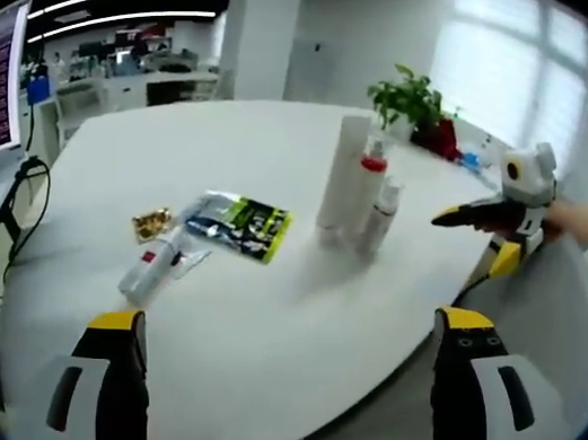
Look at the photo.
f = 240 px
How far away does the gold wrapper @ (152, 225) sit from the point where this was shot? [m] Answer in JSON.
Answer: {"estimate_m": 0.319}
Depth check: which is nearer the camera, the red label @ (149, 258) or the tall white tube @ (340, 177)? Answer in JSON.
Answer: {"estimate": "red label"}
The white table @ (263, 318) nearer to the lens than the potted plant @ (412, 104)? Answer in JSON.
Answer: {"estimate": true}
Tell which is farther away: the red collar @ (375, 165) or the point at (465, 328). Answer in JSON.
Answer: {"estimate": "red collar @ (375, 165)"}
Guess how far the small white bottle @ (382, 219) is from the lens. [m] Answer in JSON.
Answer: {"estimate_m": 0.301}
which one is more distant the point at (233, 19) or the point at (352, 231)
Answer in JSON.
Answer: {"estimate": "point at (233, 19)"}
